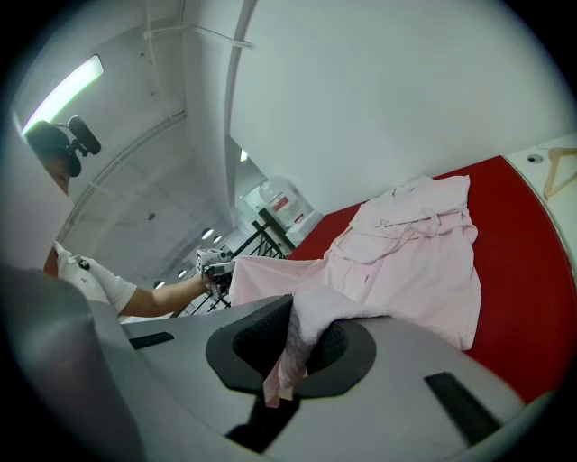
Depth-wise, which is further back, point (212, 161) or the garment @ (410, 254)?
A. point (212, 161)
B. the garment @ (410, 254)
A. point (212, 161)
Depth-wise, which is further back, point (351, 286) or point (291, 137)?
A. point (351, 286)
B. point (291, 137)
B. point (291, 137)
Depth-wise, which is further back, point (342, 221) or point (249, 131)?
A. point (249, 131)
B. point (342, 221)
A. point (249, 131)
